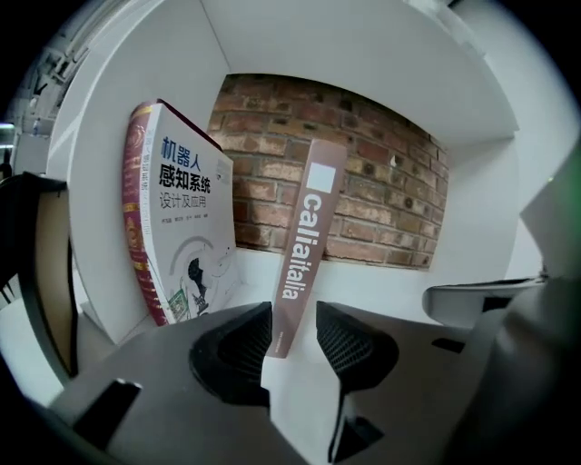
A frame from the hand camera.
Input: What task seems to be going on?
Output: Placing or removing a book on a shelf
Input: Is the white book seen at (182, 236) nearer the camera than the surface at (369, 183) is? (yes/no)
Output: yes
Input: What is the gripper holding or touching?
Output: It appears to be holding a slim, pinkish-brown book-like item marked "caliaitalia".
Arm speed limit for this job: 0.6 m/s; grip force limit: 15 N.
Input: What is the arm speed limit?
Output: 0.6 m/s
Input: For the brick wall seen at (371, 204) and the surface at (254, 252), whose distance to the camera is larger?
Output: the brick wall seen at (371, 204)
Input: From the camera's point of view, is the surface at (239, 266) or the surface at (192, 261) farther away?
Output: the surface at (239, 266)
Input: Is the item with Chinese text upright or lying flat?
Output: It is standing upright.
